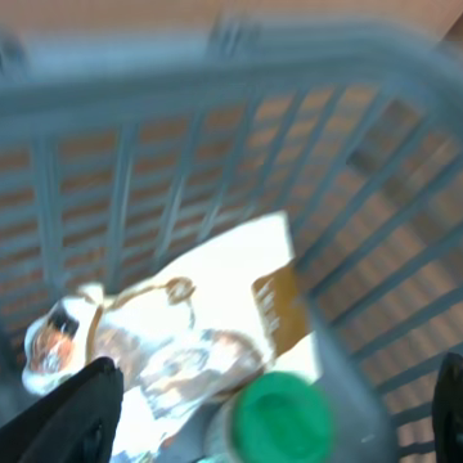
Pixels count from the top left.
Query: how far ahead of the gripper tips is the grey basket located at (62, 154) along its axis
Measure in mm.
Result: 103 mm.
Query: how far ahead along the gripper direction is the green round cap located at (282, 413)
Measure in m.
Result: 0.124 m.
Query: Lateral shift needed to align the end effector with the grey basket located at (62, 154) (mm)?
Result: Left: 86 mm.
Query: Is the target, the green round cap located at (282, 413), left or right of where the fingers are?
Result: Right.
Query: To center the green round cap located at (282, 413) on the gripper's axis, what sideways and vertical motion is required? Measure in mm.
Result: Right: 12 mm, down: 156 mm.
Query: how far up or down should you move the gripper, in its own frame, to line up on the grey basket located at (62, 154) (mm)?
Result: Up: 24 mm.
